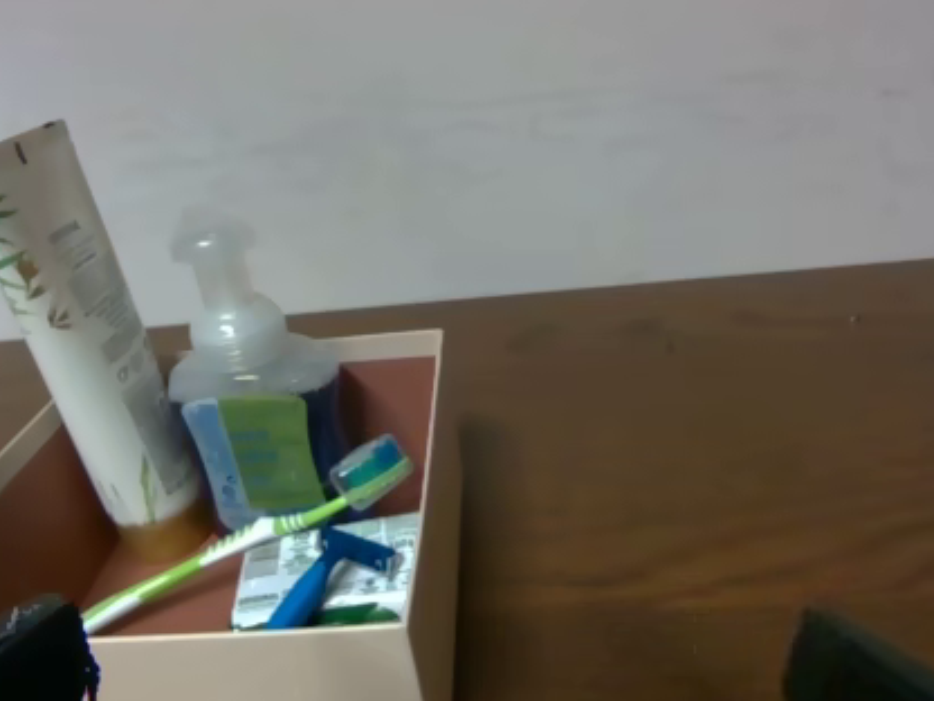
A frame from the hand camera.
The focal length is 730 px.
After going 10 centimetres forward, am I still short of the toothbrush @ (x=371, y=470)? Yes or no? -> yes
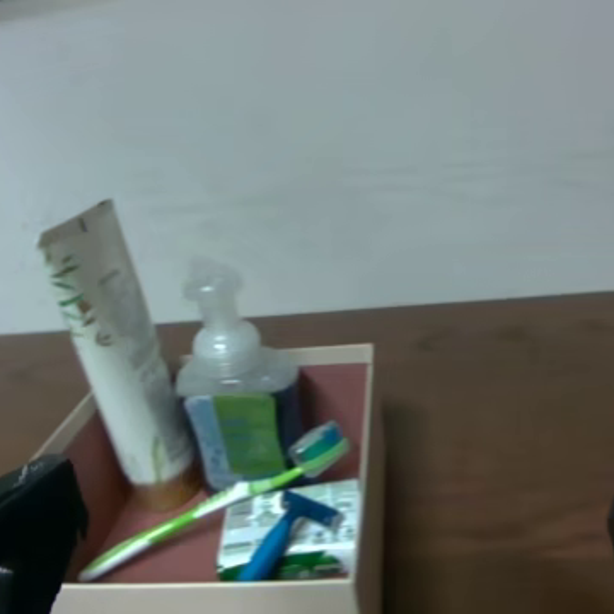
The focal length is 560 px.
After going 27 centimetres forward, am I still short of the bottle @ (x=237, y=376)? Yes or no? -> no
